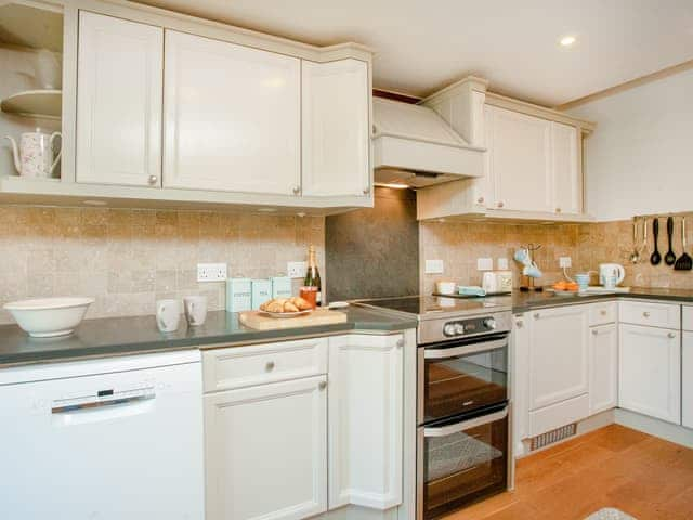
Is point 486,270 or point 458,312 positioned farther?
point 486,270

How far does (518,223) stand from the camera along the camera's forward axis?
10.3ft

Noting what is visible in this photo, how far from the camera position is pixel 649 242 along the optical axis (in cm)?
295

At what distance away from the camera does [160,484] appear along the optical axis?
1344mm

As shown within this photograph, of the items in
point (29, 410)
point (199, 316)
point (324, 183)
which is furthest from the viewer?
point (324, 183)

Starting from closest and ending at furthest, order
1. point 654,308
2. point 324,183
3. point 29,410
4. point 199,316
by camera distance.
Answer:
point 29,410, point 199,316, point 324,183, point 654,308

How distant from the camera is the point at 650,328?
8.35ft

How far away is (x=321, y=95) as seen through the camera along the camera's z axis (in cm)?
196

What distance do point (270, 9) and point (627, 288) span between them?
2.94 metres

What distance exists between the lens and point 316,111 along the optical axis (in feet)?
6.41

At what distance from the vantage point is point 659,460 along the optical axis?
2289 mm

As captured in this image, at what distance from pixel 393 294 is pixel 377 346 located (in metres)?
0.88

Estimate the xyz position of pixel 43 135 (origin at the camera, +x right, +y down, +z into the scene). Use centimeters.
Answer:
(-116, -48, 151)

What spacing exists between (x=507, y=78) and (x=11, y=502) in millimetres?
3049

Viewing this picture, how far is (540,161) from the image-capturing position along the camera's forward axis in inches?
110

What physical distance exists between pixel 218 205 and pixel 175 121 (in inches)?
15.1

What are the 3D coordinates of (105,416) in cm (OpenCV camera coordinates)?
(-78, 50, 127)

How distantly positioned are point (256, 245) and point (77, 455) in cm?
119

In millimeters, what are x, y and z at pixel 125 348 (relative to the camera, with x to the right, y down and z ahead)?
(-730, 291, 1303)

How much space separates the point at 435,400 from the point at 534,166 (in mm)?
1835

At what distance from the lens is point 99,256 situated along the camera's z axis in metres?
1.81

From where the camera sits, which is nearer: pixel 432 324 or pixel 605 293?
pixel 432 324

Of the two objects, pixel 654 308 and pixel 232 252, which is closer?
pixel 232 252
